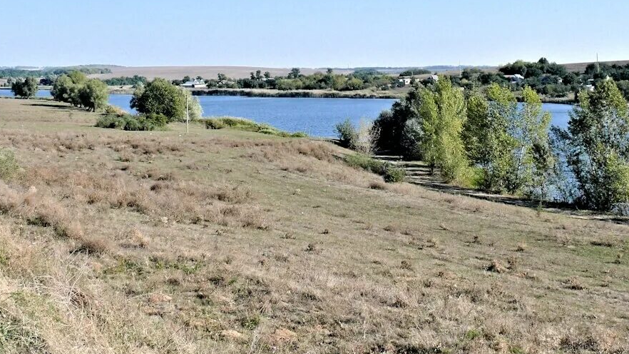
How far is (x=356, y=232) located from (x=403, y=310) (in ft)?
35.9

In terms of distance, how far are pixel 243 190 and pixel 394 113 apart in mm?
48443

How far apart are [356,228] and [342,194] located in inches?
383

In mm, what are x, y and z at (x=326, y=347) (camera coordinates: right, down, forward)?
(185, 2539, 9643)

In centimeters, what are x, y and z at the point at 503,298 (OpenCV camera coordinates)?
(413, 266, 1378)

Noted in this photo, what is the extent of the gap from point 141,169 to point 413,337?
27.1m

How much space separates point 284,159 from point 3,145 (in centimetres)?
1732

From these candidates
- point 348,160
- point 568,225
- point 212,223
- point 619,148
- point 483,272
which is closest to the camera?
point 483,272

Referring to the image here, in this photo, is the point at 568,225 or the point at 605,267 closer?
the point at 605,267

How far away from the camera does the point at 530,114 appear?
48.0 meters

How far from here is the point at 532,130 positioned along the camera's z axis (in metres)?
48.1

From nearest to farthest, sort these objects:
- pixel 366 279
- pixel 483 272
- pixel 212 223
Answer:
pixel 366 279, pixel 483 272, pixel 212 223

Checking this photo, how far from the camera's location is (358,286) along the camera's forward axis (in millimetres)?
13417

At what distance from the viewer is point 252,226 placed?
21392 millimetres

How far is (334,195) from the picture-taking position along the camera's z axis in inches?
1274

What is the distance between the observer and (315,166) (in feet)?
145

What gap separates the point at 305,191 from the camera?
108 ft

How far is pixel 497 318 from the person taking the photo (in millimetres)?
11537

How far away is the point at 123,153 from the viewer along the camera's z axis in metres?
42.0

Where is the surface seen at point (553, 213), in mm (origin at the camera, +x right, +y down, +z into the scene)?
(13706, 2119, 35722)

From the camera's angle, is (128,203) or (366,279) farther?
(128,203)

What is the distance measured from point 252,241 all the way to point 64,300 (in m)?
10.2

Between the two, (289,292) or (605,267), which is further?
(605,267)
